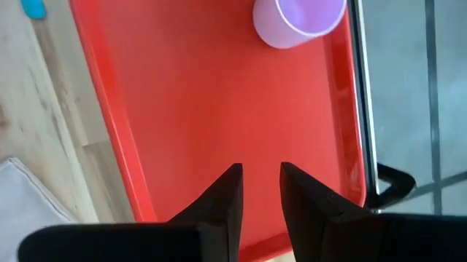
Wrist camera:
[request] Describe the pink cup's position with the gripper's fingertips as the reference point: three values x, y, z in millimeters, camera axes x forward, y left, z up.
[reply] [161, -39, 136]
